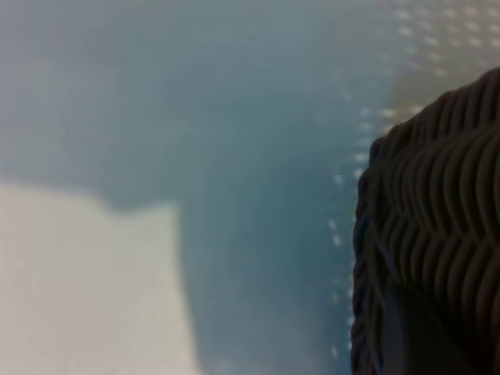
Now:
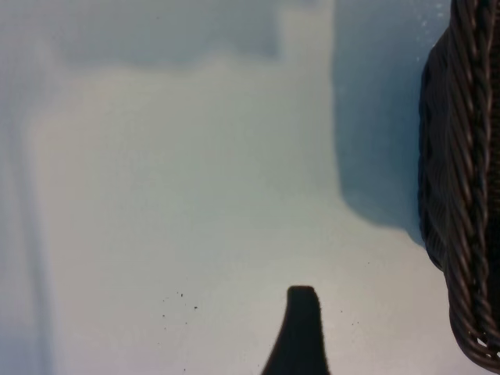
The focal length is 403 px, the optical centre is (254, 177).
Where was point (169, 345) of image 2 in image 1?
out of view
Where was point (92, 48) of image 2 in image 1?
out of view
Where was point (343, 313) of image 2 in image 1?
out of view
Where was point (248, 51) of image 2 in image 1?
[89, 50]
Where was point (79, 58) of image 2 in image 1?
out of view
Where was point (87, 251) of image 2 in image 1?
out of view
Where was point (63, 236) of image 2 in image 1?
out of view
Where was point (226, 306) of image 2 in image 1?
out of view
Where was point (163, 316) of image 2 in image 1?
out of view
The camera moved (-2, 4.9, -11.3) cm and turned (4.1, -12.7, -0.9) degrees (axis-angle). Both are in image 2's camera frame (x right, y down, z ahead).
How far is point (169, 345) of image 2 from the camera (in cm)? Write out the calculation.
In image 1: out of view, so can't triangulate
Depth by eye ≈ 29.8 cm
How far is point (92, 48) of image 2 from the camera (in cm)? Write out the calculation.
In image 1: out of view, so can't triangulate
Depth by eye ≈ 26.7 cm
